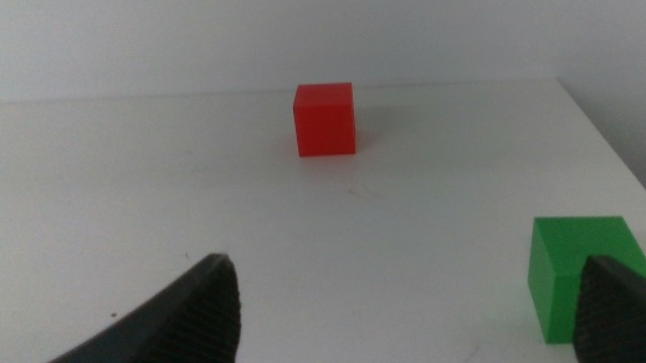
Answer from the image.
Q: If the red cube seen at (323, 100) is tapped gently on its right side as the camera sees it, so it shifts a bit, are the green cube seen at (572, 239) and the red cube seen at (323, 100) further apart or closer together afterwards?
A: further apart
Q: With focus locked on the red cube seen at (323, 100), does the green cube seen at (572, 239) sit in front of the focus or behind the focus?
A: in front of the focus
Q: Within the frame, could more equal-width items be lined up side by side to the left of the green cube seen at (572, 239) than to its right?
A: yes
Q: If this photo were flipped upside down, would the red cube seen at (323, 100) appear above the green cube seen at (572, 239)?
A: no
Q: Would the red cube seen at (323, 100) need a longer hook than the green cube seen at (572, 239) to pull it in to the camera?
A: yes
